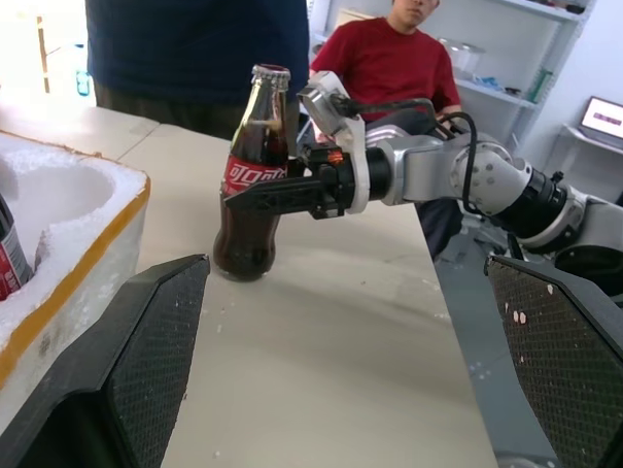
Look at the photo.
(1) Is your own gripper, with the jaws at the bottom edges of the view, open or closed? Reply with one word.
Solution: Open
(2) How far into the scene is the lone bottle at x=251, y=174, counting from the camera? A rough figure will do. Use a full sentence.
Solution: The picture puts the lone bottle at x=251, y=174 at a depth of 0.33m.
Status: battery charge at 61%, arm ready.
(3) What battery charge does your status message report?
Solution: The battery charge is reported as 61%.
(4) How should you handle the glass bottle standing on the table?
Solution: Grip it firmly but gently around the body and keep it upright so the glass doesn't break.
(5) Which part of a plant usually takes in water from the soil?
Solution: The roots
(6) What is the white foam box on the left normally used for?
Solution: Keeping things cold
